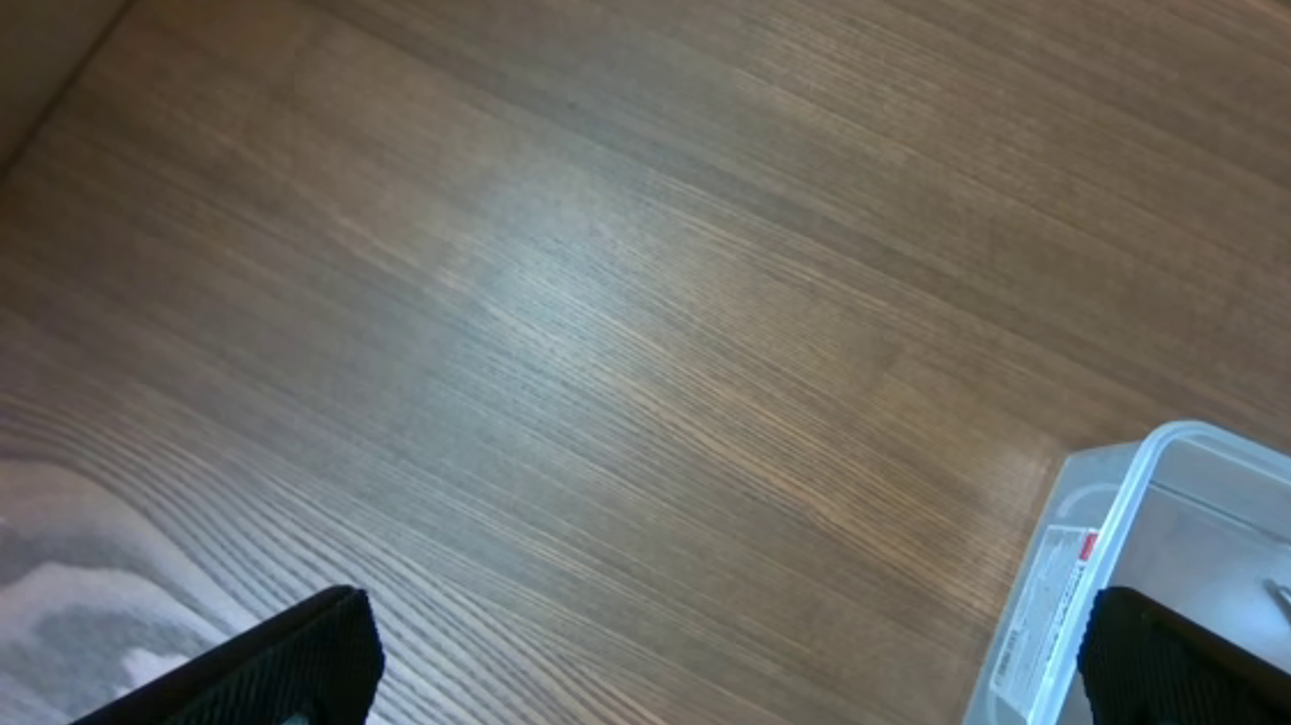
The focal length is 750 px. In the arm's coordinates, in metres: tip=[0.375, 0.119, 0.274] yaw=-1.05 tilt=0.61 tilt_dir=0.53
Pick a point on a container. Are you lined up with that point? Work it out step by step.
Container: pixel (1188, 516)
Spot straight below the gripper: (739, 510)
Offset right in the image ≈ 0.230 m
Offset up in the image ≈ -0.001 m
Image right, in the arm's axes = (cos(yaw), sin(yaw)) = (cos(-1.05), sin(-1.05)) = (0.498, -0.867)
Image up, in the arm's axes = (-sin(yaw), cos(yaw)) = (0.867, 0.498)
Move = offset right × image right + offset up × image up = 0.230 × (0.498, -0.867) + (-0.001) × (0.867, 0.498) = (0.114, -0.200) m
Goal = tip + move = (0.375, 0.119) + (0.114, -0.200) = (0.489, -0.081) m
Distance to move = √(0.114² + (-0.200)²) = 0.230 m
Lined up (within 0.02 m)? 0.230 ≥ 0.02, so no
